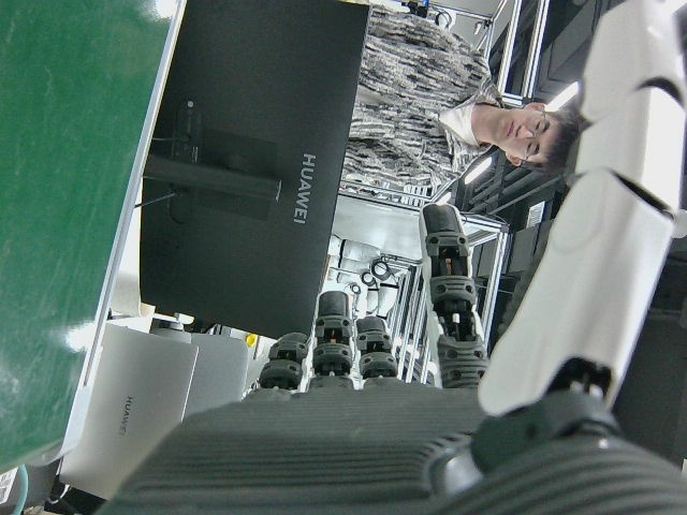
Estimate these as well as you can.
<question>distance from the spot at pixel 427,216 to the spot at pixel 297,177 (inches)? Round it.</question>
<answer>22</answer>
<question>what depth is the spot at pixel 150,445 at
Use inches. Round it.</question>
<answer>36</answer>
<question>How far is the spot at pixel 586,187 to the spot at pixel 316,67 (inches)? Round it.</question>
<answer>27</answer>
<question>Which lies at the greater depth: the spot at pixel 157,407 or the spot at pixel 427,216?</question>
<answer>spot at pixel 157,407</answer>
